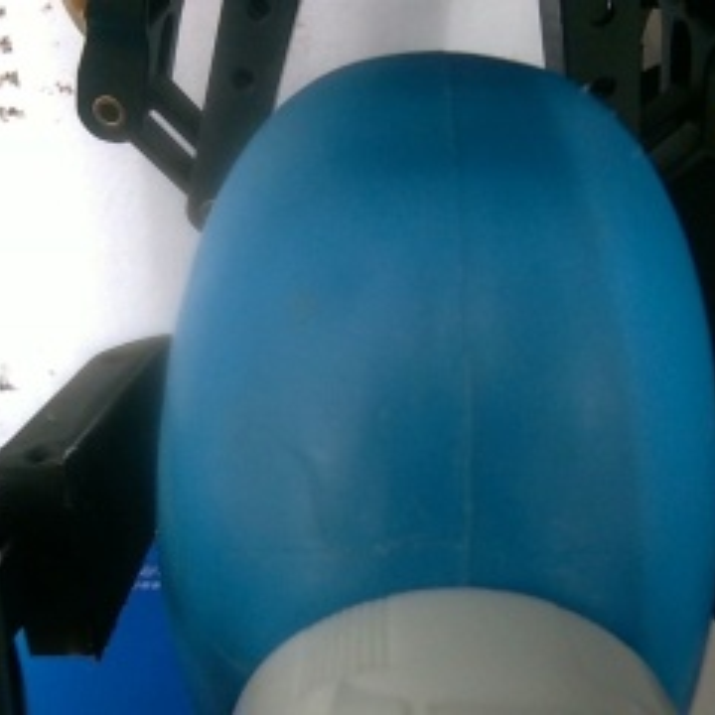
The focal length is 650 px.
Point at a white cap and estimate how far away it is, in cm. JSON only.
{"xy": [448, 650], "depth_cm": 5.3}
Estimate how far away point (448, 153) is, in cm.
6.9
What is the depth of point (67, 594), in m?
0.08
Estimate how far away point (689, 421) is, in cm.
6.5
